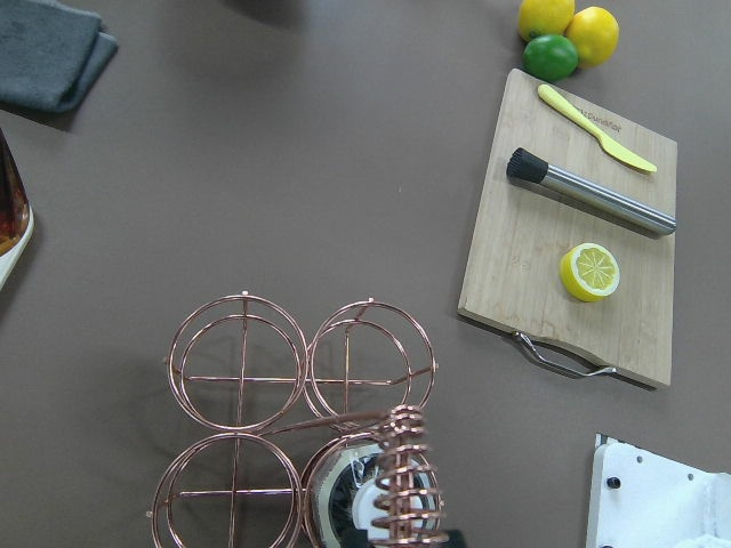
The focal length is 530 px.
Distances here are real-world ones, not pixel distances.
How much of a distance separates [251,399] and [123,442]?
102 millimetres

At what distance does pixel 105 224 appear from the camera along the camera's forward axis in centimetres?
46.7

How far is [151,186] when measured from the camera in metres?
0.491

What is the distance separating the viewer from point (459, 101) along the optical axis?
62.8cm

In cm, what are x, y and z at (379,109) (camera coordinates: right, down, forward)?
(1.5, -18.8, 59.3)

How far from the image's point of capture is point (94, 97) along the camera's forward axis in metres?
0.505

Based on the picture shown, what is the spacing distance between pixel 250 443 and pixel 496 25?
23.25 inches

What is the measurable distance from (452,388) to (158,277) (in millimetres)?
286

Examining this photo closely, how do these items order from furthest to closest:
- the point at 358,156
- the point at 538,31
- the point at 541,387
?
the point at 538,31 > the point at 358,156 > the point at 541,387

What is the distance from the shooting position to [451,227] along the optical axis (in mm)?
563

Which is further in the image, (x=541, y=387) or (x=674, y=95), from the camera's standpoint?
(x=674, y=95)

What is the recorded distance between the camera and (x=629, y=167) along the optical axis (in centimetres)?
64.7

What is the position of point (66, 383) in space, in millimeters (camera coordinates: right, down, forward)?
(-235, 83, 416)

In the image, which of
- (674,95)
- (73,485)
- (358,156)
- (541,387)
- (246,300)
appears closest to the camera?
(73,485)

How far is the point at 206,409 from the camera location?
1.436ft

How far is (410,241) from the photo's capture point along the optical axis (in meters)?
0.544

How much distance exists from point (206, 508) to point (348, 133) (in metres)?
0.385

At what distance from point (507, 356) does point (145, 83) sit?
449 mm

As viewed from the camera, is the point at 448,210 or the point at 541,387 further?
the point at 448,210

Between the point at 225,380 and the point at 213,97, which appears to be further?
the point at 213,97

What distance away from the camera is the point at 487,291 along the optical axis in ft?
1.742

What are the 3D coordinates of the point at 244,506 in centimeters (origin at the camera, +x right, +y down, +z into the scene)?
(-9.6, 18.1, 42.0)

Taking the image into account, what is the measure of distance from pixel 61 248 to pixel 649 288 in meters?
0.591
